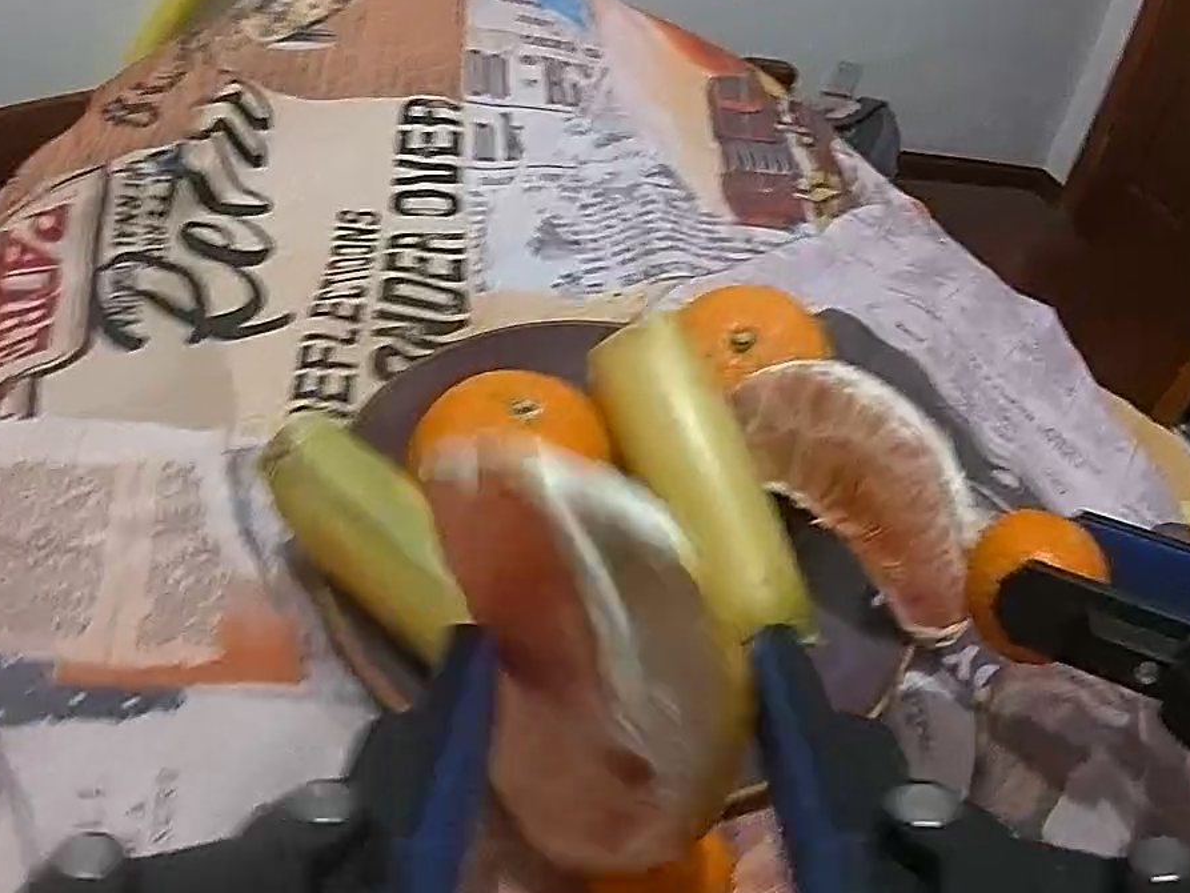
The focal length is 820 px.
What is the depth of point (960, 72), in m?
1.852
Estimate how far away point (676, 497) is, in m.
0.232
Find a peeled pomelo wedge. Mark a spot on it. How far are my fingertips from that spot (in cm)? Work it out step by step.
Where the fingertips would meet: at (627, 656), depth ≈ 13.1 cm
Peeled pomelo wedge: at (837, 439), depth ≈ 24.0 cm
Forward = object depth − fingertip depth = 24.0 − 13.1 = 10.9 cm
Right of the fingertips ≈ 6.2 cm
Down from the fingertips ≈ -3.6 cm
Total distance = √(forward² + right² + down²) = √(10.9² + 6.2² + (-3.6)²) = 13.0 cm
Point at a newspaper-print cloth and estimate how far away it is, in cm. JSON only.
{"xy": [0, 613], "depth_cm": 18.9}
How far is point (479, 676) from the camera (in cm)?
10.6
